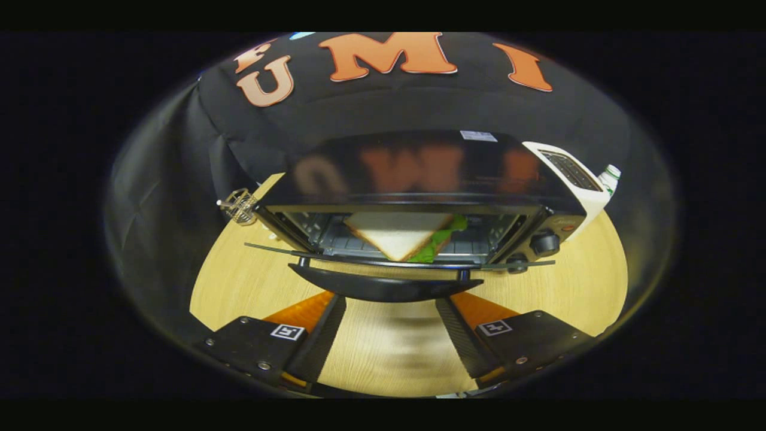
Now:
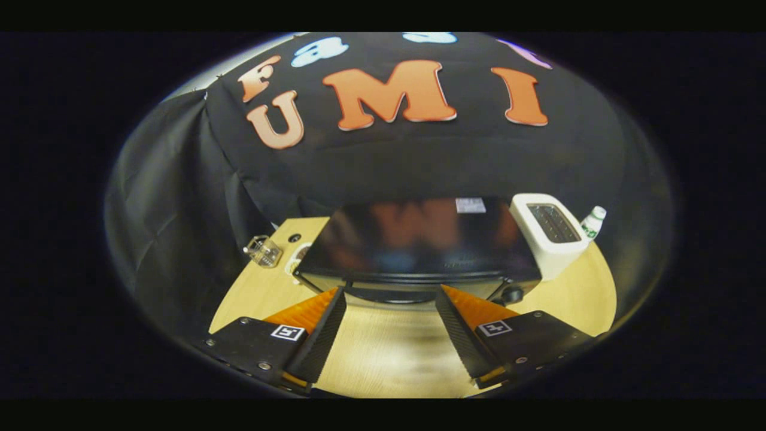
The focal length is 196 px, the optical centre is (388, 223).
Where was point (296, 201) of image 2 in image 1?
[283, 159]
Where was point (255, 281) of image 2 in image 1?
[233, 241]
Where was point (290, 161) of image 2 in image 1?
[278, 117]
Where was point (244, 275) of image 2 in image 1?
[223, 237]
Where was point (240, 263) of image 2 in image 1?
[222, 227]
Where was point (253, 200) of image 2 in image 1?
[238, 161]
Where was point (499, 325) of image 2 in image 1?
on the gripper
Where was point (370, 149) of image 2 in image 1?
[363, 96]
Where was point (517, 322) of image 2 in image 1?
on the gripper
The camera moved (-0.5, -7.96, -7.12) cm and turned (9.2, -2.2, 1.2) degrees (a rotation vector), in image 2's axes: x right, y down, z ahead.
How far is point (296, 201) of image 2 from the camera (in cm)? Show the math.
In image 1: (283, 159)
Lens distortion: too large to triangulate
Estimated depth ≈ 93.3 cm
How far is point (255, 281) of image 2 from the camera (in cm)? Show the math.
In image 1: (233, 241)
Lens distortion: too large to triangulate
Estimated depth ≈ 59.2 cm
